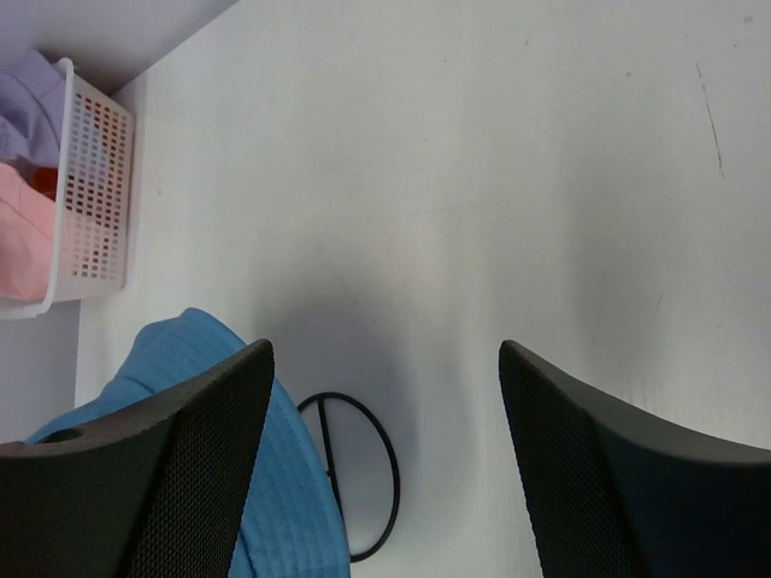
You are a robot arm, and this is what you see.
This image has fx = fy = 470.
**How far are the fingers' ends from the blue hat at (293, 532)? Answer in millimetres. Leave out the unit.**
141

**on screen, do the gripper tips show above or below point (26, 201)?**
below

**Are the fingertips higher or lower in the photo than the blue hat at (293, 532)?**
higher

